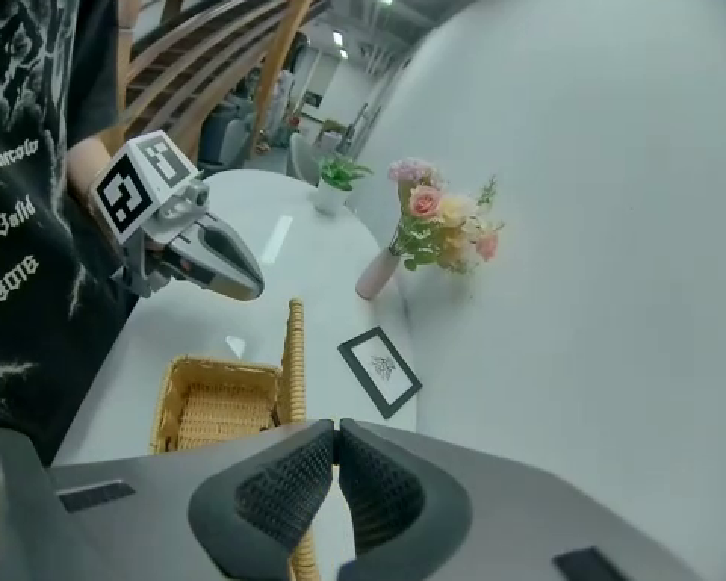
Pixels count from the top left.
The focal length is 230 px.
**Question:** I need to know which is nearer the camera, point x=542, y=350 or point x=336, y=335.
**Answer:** point x=542, y=350

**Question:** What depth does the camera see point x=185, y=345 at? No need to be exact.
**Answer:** 277 mm

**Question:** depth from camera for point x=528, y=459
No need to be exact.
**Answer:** 216 mm

